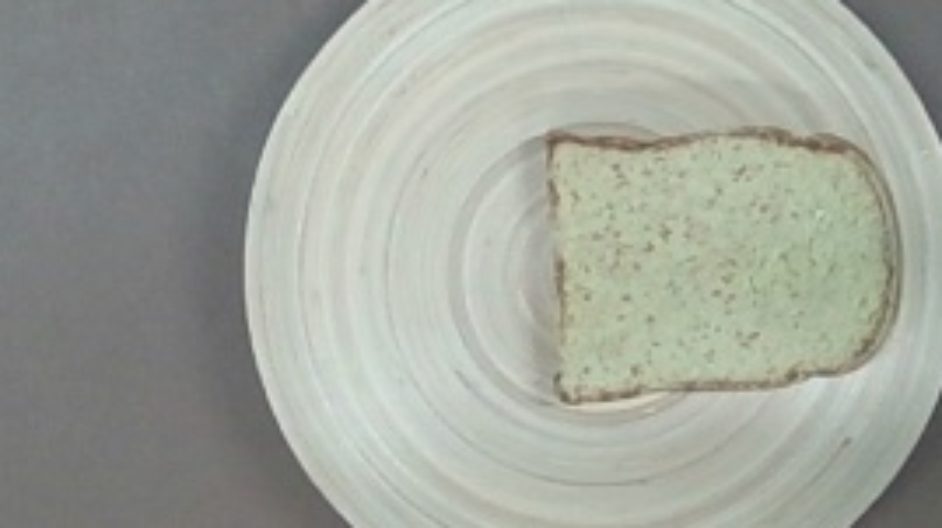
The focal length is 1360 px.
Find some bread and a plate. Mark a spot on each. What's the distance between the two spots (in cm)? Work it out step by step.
Bread: at (723, 257), depth ≈ 57.7 cm
Plate: at (393, 246), depth ≈ 59.9 cm
Gap across the image ≈ 14.1 cm
Depth gap = 59.9 − 57.7 = 2.2 cm
Straight-line distance = √(gap across the image² + depth gap²) = √(14.1² + 2.2²) = 14.3 cm
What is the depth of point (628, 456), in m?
0.61
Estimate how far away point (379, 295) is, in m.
0.60
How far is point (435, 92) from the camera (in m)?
0.58
